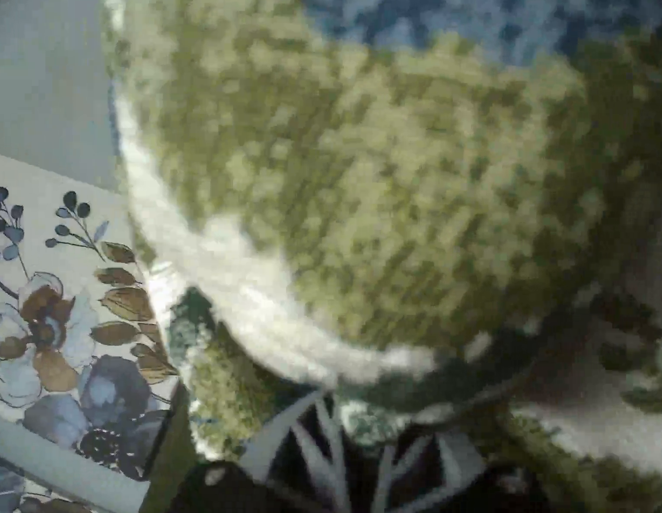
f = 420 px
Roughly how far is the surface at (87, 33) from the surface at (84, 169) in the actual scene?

574 mm

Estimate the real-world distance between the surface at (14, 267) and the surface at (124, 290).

310 mm

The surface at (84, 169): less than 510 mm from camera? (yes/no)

no

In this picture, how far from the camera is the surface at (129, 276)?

1023 mm

